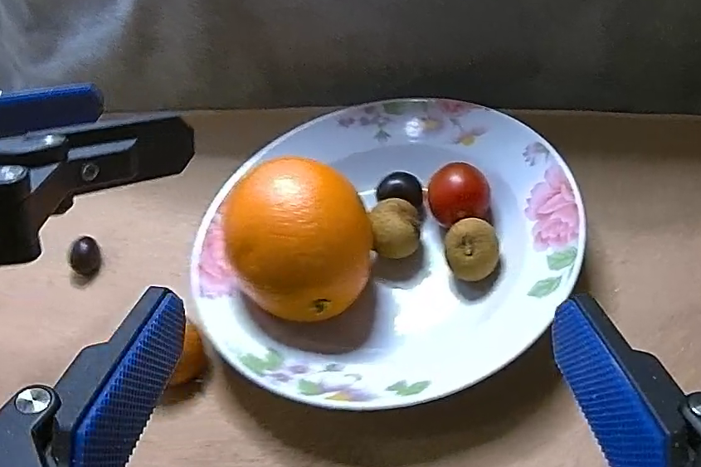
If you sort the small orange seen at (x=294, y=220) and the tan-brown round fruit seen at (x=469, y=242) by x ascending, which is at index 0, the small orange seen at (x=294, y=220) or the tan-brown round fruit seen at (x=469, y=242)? the small orange
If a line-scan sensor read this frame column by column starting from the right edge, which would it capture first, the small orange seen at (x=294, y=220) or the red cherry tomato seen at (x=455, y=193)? the red cherry tomato
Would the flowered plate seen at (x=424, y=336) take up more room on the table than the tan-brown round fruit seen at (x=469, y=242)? yes
